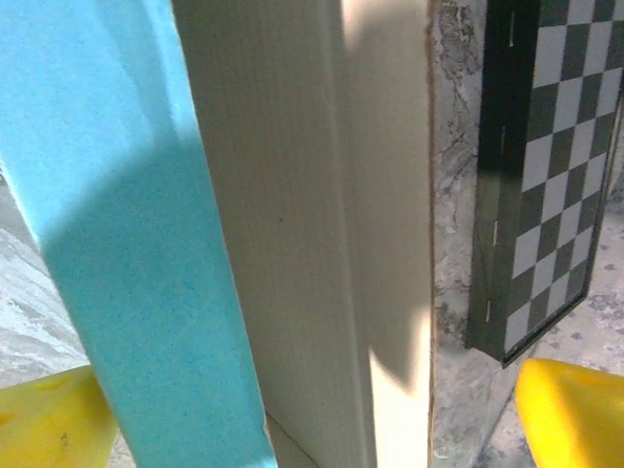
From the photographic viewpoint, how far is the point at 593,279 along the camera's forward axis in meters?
0.622

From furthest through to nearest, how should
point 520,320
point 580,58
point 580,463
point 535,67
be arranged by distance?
point 520,320
point 580,58
point 535,67
point 580,463

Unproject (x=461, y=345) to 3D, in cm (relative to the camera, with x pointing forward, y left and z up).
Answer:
(42.1, -15.3, -11.4)

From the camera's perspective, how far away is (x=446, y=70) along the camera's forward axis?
29.5 cm

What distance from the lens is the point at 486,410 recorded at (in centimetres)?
50.7

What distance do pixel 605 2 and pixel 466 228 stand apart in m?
0.208

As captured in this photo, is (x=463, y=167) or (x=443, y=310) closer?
(x=463, y=167)

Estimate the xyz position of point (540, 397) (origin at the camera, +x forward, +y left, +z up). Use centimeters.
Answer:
(8.4, -4.7, -3.3)

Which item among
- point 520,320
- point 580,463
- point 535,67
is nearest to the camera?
point 580,463

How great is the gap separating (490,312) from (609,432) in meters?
0.346

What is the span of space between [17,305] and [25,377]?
0.035m

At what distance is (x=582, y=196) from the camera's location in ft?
1.322

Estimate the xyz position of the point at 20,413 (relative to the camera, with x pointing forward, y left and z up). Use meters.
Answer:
(0.069, 0.050, -0.031)

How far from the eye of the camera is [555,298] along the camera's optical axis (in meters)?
0.431

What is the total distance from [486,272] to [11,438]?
1.227ft

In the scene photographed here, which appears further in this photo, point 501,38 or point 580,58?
point 580,58

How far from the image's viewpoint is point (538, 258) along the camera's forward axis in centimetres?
37.9

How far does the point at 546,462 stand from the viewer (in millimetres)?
84

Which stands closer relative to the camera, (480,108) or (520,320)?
(480,108)

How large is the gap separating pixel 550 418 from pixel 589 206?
1.375ft

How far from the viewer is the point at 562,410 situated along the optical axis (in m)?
0.077

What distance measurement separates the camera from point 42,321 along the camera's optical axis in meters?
0.180

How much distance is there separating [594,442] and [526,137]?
28.7 cm
